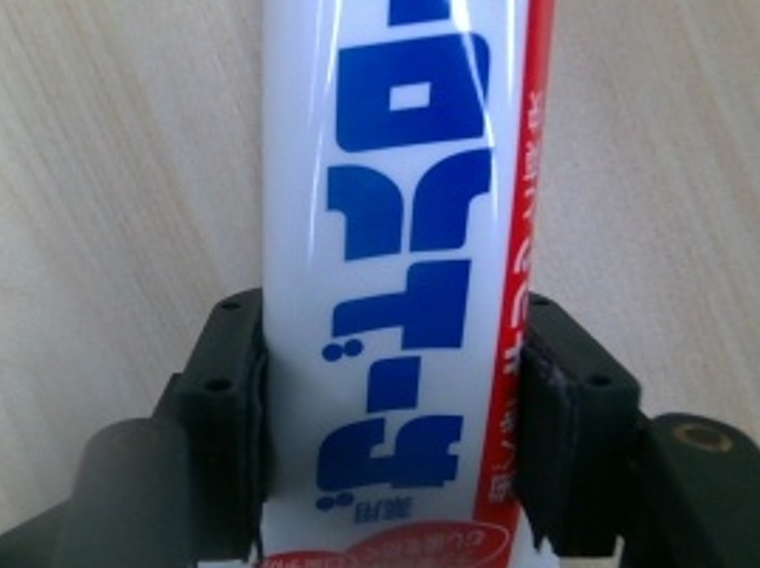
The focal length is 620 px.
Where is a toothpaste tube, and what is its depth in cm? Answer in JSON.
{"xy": [405, 55], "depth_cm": 6.5}
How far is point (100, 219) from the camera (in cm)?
10.8
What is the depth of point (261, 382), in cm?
7.5
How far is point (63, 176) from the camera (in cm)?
10.8
